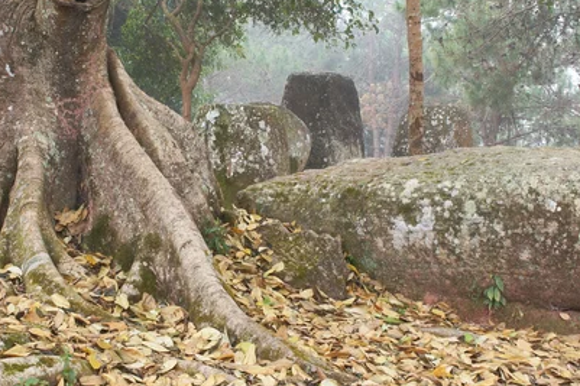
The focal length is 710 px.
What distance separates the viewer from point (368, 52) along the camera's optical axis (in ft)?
151

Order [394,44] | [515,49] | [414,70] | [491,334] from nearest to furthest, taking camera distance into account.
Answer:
[491,334]
[414,70]
[515,49]
[394,44]

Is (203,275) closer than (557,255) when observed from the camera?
Yes

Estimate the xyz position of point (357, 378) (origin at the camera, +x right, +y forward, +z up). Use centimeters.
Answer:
(39, 407, -105)

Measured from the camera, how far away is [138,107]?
20.6ft

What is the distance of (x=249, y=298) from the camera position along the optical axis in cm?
517

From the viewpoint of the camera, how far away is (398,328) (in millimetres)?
5454

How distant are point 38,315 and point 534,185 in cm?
402

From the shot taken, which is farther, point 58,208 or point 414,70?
point 414,70

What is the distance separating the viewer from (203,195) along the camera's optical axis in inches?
237

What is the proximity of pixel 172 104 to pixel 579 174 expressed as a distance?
17.5 meters

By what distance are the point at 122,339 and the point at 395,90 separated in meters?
38.7

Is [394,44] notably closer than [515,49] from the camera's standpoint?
No

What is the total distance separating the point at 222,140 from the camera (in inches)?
412

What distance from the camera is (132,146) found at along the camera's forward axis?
5.63 metres

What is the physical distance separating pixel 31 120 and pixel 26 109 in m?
0.10

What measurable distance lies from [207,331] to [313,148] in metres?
10.3

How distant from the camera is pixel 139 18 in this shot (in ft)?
61.8

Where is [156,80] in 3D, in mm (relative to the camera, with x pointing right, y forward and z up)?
(-3694, 19726, 3135)

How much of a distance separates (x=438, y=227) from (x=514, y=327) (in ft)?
3.37

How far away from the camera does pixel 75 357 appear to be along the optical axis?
356 centimetres

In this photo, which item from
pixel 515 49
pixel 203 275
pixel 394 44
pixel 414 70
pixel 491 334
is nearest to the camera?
pixel 203 275

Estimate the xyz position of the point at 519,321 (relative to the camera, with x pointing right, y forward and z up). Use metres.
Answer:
(1.93, 5.99, -1.08)
